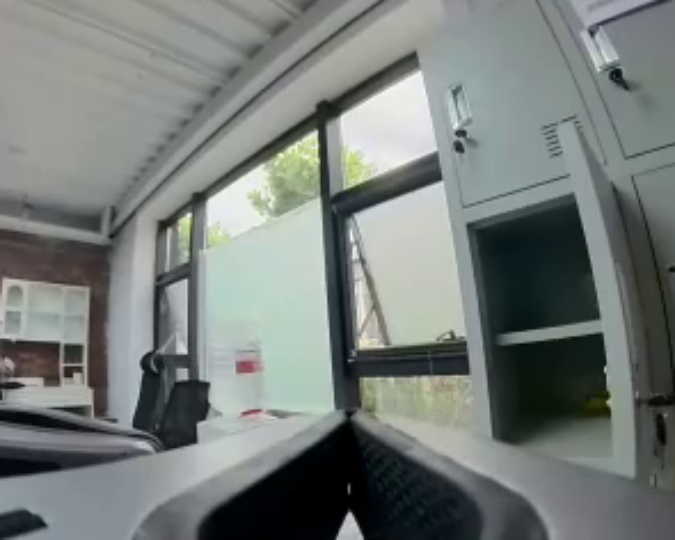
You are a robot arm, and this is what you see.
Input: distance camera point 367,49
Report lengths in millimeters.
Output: 1555 mm
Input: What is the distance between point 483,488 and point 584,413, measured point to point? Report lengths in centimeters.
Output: 83.4 cm
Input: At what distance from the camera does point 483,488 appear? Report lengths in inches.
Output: 2.4 in
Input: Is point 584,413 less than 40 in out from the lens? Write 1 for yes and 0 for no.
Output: 1
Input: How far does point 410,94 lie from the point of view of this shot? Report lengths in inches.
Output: 64.5 in
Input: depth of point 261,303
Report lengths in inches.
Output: 89.6 in
